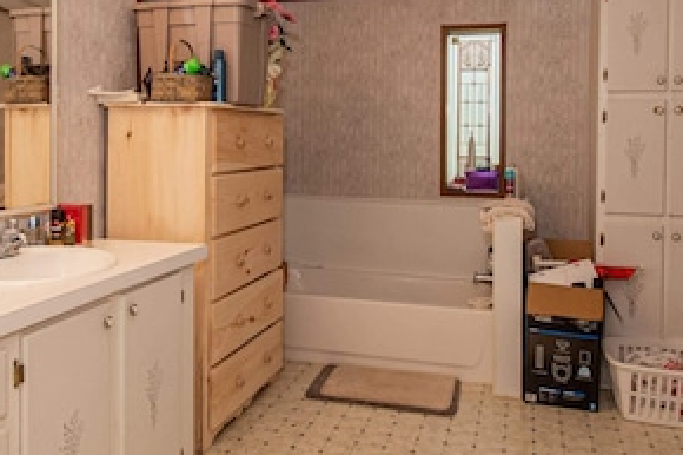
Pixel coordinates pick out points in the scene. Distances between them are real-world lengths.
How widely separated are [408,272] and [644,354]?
1485 mm

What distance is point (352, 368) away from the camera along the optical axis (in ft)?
11.6

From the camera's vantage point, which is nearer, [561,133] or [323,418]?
[323,418]

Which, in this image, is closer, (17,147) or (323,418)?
(17,147)

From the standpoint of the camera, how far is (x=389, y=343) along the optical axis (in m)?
3.47

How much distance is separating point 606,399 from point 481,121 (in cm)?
182

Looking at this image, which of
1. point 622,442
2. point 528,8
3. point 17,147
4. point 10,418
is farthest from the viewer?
point 528,8

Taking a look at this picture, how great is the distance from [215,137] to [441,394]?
5.43ft

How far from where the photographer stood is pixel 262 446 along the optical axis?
277 centimetres

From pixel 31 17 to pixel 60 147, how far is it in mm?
478

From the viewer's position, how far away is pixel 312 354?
11.9 ft

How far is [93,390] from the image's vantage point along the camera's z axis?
6.04 feet

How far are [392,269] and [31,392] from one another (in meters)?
2.89

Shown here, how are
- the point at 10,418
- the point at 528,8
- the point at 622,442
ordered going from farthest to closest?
the point at 528,8
the point at 622,442
the point at 10,418

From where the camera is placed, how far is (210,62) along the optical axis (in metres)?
2.62

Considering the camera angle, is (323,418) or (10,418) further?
(323,418)

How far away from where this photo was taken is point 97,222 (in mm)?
2665

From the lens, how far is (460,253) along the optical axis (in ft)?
13.6

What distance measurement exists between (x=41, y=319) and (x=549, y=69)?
3348mm

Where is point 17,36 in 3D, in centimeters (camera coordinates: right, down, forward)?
(-112, -67, 220)

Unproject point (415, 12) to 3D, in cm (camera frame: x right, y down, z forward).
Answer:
(49, -143, 415)

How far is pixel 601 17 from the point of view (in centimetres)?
320

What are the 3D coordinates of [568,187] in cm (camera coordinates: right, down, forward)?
(141, -27, 404)
